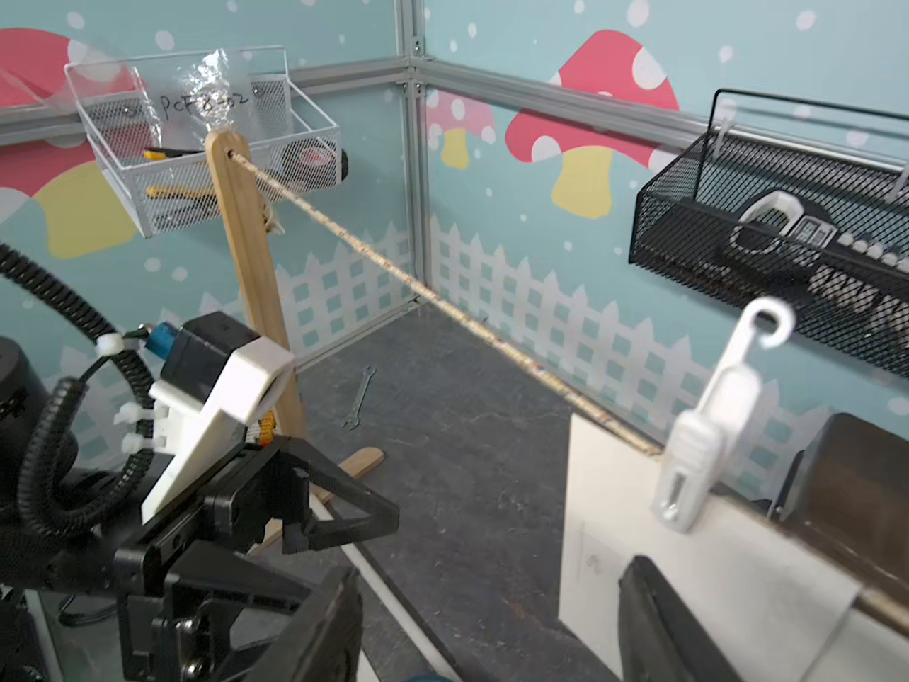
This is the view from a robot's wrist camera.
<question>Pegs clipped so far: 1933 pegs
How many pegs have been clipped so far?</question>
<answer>So far, 1933 pegs have been clipped.</answer>
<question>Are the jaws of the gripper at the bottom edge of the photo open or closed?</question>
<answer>Open</answer>
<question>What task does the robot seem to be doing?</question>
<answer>Hanging or removing something white on a clothesline</answer>
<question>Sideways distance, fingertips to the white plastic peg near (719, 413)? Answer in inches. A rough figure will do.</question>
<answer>Relative to the jaws, the side-to-side position of the white plastic peg near (719, 413) is 3 in to the right.</answer>
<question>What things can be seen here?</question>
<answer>Robot arm, rope, wooden post, white hooked peg, white sheet, wire baskets, wrench, mushroom wallpaper</answer>
